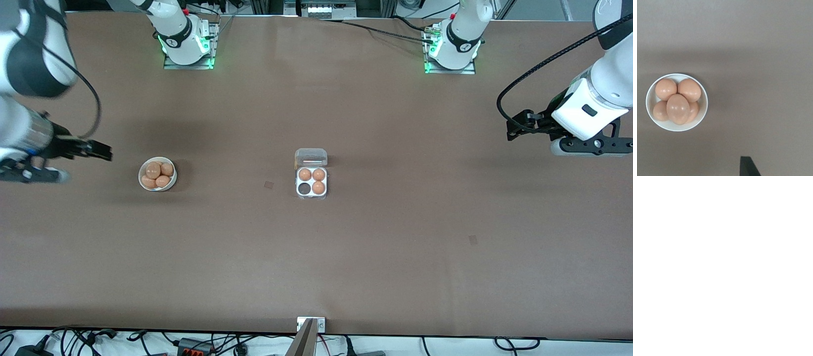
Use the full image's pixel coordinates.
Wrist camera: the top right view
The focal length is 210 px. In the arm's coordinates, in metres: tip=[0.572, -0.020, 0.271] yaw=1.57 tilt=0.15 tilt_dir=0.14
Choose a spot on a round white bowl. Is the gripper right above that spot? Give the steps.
Round white bowl: at (650, 101)
Spot straight below the gripper: (684, 84)
Gap right in the image ≈ -0.068 m
Gap up in the image ≈ -0.035 m
Image right, in the arm's axes = (cos(yaw), sin(yaw)) = (cos(1.57), sin(1.57)) = (0.001, 1.000)
Image up, in the arm's axes = (-sin(yaw), cos(yaw)) = (-1.000, 0.001)
Move = gap right * image right + gap up * image up = -0.068 * (0.001, 1.000) + (-0.035) * (-1.000, 0.001) = (0.035, -0.068) m
Goal = tip + move = (0.572, -0.020) + (0.035, -0.068) = (0.607, -0.088) m
Distance to move = sqrt(0.035^2 + (-0.068)^2) = 0.076 m
Lined up (within 0.02 m)? 0.076 >= 0.02, so no
